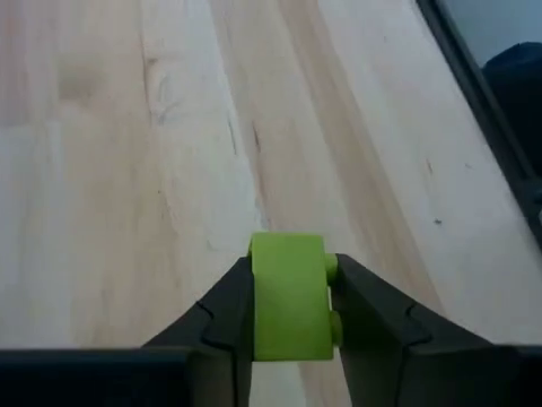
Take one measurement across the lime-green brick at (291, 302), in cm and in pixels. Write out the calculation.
True size ≈ 3.2 cm
Opposite edges: (291, 233), (291, 360)
Size in pixels = 360 - 233 = 127 px
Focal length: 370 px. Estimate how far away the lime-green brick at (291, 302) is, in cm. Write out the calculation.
Depth = focal length × true size / size in pixels = 370 × 3.2 / 127 = 9.3 cm
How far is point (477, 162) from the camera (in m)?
0.206
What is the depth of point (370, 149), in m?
0.201
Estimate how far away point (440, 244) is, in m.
0.185
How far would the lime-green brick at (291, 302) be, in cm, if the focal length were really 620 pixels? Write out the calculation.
Depth = focal length × true size / size in pixels = 620 × 3.2 / 127 = 15.6 cm
